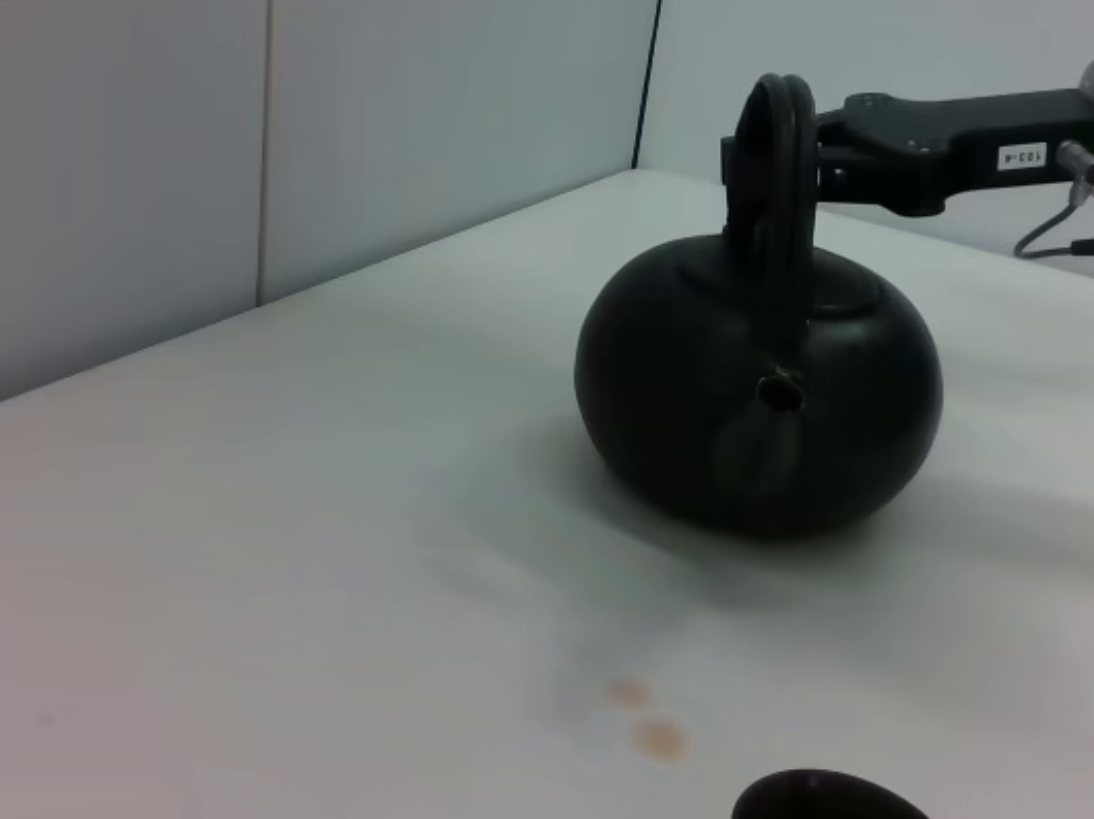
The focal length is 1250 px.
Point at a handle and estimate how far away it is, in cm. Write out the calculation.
Position in the image: (773, 164)
Endpoints: (770, 75), (770, 329)
Size in pixels = 329 − 75 = 254 px
Physical size ≈ 8.6 cm
Depth = focal length × physical size / size in pixels = 1250 × 8.6 / 254 = 42.3 cm
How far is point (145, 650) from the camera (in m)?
0.360
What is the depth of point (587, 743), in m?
0.344
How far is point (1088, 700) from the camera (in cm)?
38.7
